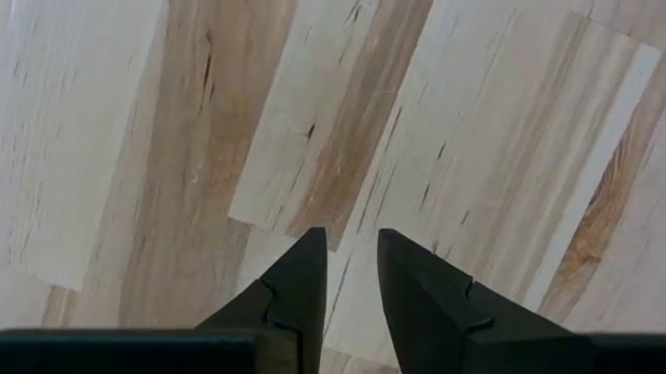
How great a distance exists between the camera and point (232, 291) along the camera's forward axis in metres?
0.159

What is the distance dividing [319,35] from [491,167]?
0.083m

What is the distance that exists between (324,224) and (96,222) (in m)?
0.087

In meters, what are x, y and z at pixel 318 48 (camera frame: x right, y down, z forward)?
(-0.006, -0.050, 0.143)

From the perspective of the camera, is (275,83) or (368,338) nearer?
(275,83)

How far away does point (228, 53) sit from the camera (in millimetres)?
141

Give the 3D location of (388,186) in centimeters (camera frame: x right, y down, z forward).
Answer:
(2.1, 0.0, 15.6)

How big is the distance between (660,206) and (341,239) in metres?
0.131

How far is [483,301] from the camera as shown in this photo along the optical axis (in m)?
0.067

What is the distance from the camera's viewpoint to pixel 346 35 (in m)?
0.143

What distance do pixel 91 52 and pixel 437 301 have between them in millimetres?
140

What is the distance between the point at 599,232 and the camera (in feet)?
0.553

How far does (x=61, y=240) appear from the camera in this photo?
0.149m

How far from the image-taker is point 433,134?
6.05 inches

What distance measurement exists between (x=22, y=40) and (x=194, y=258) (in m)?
0.098

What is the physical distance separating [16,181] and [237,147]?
0.272 feet

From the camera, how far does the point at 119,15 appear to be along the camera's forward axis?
135mm

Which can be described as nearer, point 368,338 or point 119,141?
point 119,141

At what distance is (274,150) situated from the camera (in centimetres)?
14.9

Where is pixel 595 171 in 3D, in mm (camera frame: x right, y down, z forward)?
(104, -6, 163)

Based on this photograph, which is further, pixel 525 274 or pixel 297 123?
pixel 525 274
